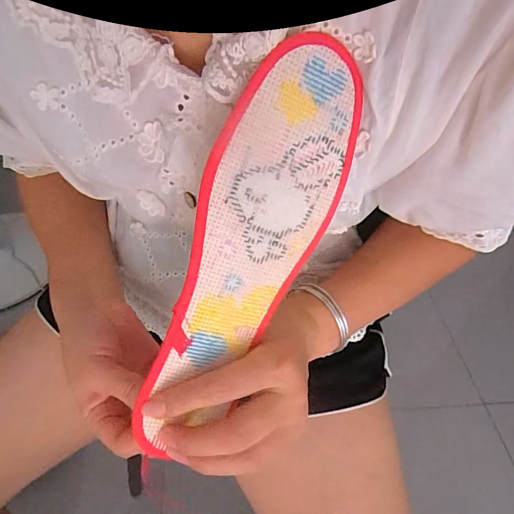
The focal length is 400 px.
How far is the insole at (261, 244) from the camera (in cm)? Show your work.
Edges: (334, 37), (154, 458)
Actual size ≈ 25.8 cm
Size in the image = √((334 − 154)² + (458 − 37)²) = 458 px
Distance from the camera = focal length × actual size / size in the image = 400 × 25.8 / 458 = 22.5 cm
